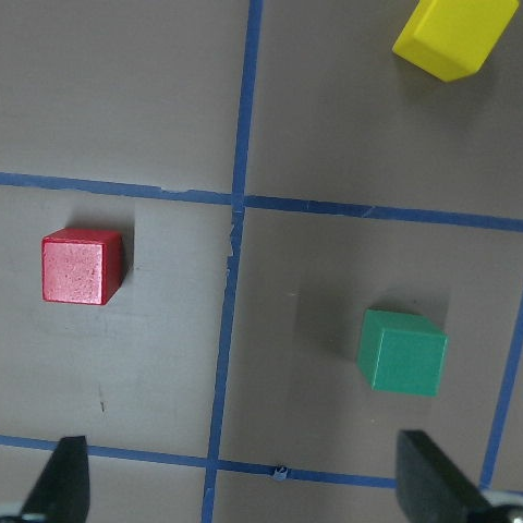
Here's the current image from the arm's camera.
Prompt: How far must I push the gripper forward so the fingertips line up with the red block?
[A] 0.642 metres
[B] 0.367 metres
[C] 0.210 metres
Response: [C]

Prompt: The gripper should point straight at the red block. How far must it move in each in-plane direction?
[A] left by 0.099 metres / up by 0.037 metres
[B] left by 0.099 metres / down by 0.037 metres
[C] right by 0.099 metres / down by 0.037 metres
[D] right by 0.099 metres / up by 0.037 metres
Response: [A]

